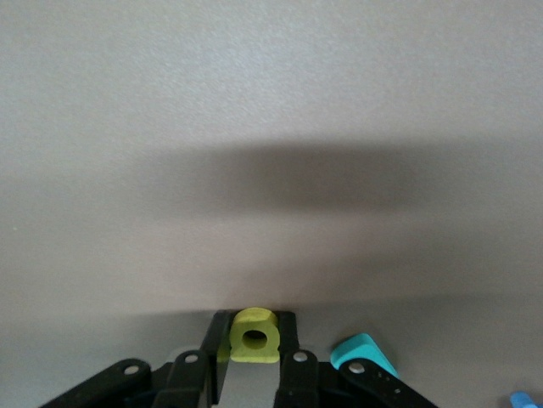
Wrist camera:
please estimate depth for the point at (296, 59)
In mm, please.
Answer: 127
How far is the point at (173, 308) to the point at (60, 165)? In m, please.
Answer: 0.083
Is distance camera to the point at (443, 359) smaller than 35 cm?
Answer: yes
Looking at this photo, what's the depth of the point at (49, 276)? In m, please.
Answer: 0.158
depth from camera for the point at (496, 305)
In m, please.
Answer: 0.148
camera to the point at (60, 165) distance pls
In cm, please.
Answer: 14.4
